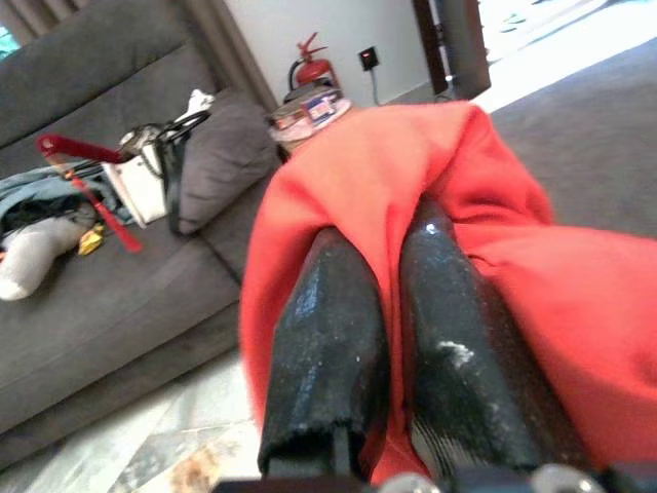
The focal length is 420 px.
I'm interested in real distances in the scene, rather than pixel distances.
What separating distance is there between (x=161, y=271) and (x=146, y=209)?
0.18 metres

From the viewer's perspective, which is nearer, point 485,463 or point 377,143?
point 485,463

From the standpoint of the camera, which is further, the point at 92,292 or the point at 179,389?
the point at 179,389

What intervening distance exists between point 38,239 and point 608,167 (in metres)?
1.04

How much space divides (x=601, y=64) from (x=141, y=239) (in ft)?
2.98

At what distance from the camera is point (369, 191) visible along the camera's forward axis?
3.02 inches

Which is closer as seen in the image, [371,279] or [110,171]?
[371,279]

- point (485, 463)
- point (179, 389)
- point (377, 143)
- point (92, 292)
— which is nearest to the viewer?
point (485, 463)

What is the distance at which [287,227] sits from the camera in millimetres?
85

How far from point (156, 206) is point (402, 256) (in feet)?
3.31

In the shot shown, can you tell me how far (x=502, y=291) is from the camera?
0.06 m

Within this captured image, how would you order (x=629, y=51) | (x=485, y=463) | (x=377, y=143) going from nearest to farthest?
(x=485, y=463) → (x=377, y=143) → (x=629, y=51)

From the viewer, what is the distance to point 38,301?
0.93m

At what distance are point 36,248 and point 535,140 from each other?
3.207 feet

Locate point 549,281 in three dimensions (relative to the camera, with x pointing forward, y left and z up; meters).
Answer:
(0.061, -0.033, -0.006)

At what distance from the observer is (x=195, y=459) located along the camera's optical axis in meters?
0.95

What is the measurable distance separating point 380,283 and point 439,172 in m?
0.04

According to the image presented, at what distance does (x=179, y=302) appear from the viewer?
3.012 ft

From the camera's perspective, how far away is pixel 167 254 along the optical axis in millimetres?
904

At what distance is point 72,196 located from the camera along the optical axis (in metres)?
1.01

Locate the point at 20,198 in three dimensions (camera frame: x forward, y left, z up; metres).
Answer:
(0.988, 0.725, 0.096)

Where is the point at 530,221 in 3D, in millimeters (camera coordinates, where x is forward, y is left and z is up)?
(100, -49, 4)

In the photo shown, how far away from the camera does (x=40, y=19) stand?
1333 mm
